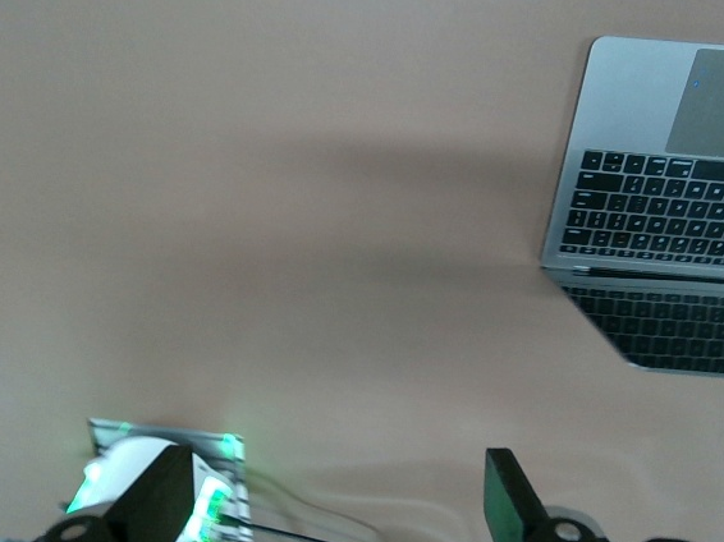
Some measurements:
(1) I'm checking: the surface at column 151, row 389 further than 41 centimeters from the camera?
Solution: yep
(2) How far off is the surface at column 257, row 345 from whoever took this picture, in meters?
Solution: 0.558 meters
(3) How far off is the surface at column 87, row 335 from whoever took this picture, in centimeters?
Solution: 56.8 centimeters
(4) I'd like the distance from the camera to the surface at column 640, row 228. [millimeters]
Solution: 461 millimeters
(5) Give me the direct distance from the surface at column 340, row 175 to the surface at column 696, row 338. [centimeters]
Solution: 31.4 centimeters
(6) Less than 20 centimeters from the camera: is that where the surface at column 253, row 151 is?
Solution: nope
